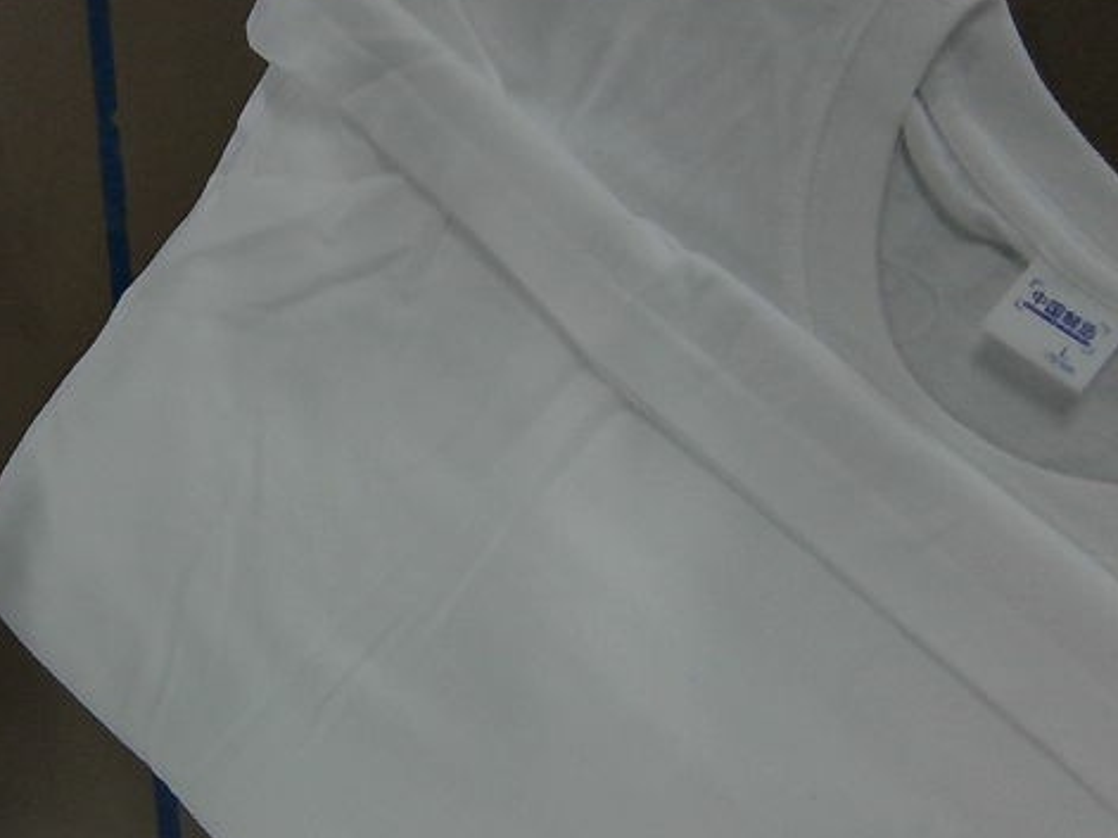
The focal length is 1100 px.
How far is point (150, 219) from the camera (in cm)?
40.7
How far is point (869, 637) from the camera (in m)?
0.32
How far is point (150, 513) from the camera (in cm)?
41.0
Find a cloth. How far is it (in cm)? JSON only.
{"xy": [502, 513], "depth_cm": 36.1}
